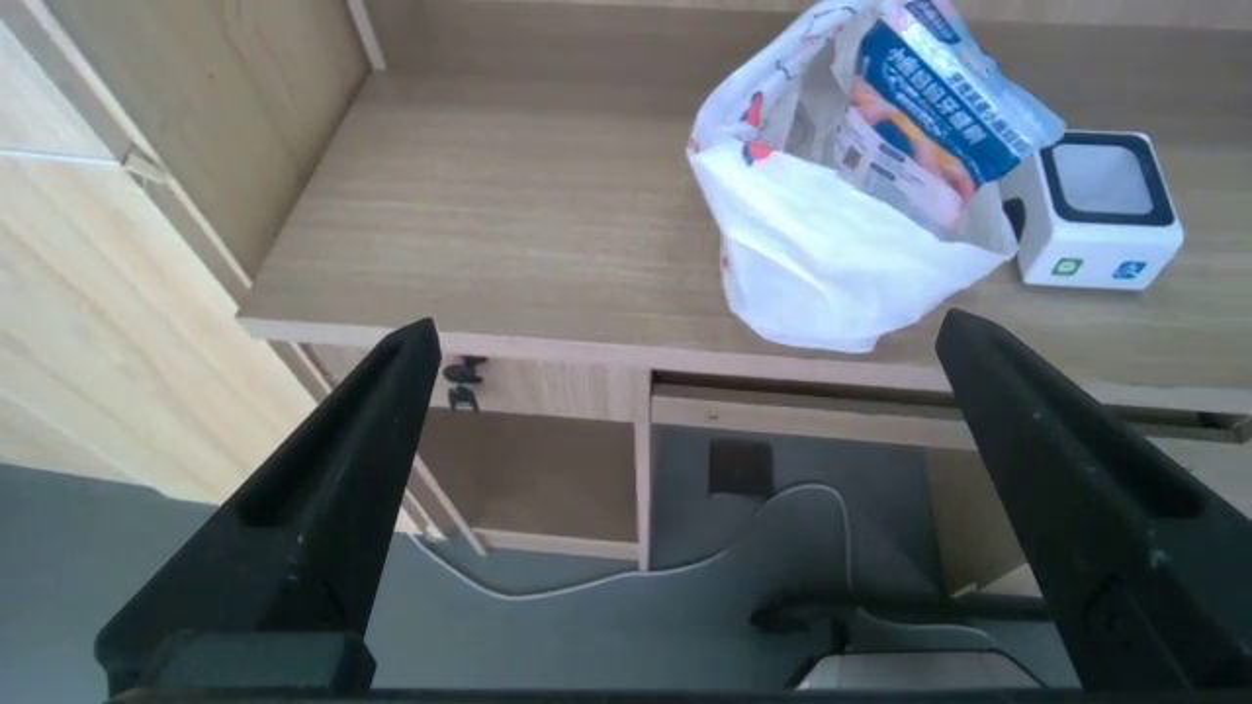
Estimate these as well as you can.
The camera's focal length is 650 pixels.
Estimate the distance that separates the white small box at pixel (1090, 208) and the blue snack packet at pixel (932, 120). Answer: 162 mm.
